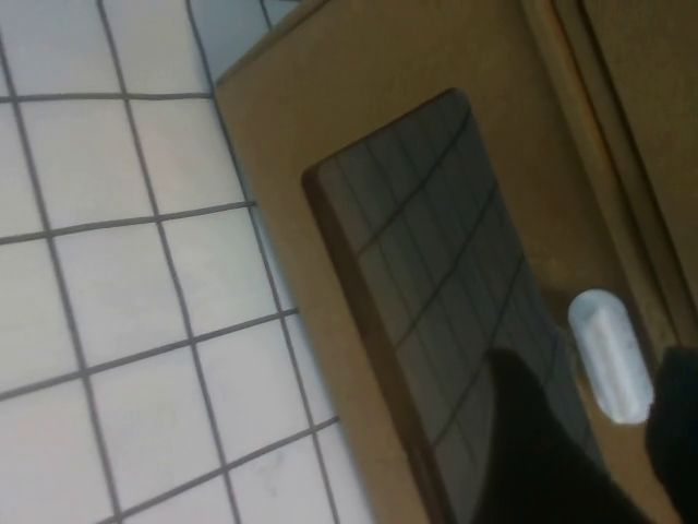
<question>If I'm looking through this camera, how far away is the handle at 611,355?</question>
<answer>191 mm</answer>
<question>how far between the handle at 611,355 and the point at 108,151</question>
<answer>191 mm</answer>
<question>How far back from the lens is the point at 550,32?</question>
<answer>175 mm</answer>
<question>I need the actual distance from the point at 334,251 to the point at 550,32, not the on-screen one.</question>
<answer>115 mm</answer>
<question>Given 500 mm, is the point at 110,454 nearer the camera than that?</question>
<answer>yes</answer>
